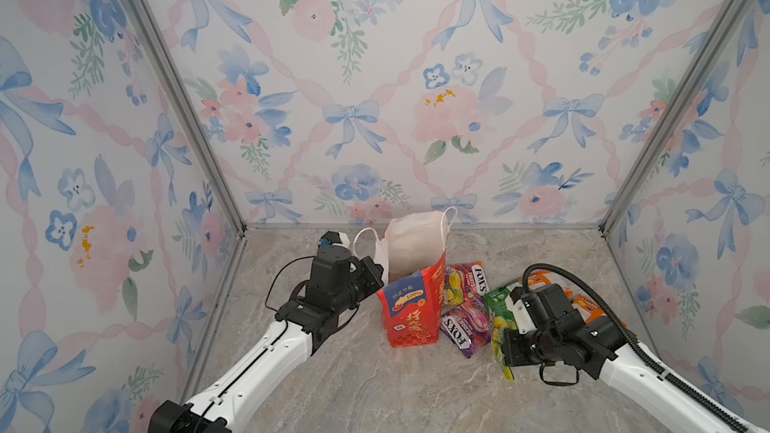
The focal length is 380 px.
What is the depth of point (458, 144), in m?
1.055
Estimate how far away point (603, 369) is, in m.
0.535
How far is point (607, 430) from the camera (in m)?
0.846
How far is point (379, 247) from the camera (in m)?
0.845
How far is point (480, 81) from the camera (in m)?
0.924
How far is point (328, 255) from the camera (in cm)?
62.4
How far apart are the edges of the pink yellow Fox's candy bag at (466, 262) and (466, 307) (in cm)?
13.6
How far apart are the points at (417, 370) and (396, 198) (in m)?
0.536
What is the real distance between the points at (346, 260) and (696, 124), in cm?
89.1
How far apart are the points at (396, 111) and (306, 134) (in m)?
0.247
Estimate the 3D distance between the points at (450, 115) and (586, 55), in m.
0.331
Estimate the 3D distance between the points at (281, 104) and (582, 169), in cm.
84.5
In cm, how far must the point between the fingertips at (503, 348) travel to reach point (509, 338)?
11.0
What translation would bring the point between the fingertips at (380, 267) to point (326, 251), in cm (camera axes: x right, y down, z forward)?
-7.9, -2.7, -18.9
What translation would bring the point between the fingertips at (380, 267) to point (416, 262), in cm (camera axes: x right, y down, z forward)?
8.5, -1.2, 19.1
